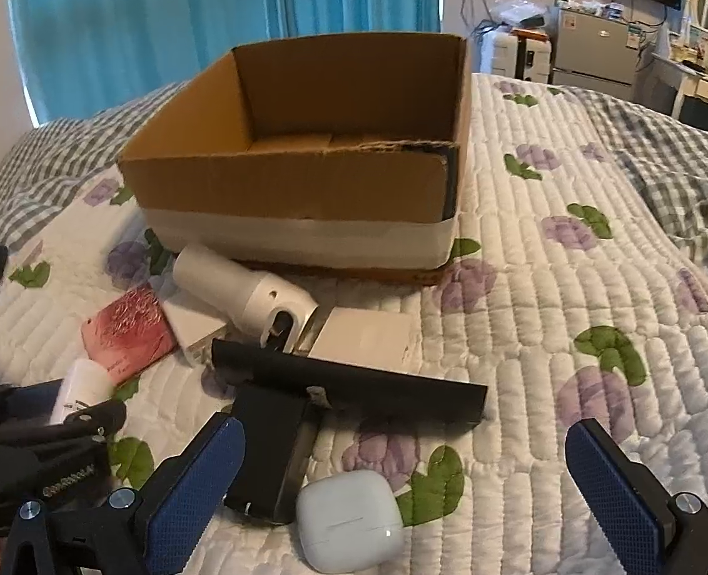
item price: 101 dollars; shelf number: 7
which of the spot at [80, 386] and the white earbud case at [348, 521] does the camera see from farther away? the spot at [80, 386]
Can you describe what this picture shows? A robot gripper is over a bed with a floral quilt, where an empty cardboard box sits behind a group of small items, with blue curtains and a small fridge in the background.
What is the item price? 101 dollars
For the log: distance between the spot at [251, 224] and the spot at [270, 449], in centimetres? about 12.8 centimeters
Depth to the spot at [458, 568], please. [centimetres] about 13.8 centimeters
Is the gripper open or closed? It is open.
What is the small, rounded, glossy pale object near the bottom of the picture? It looks like a white earbud case.
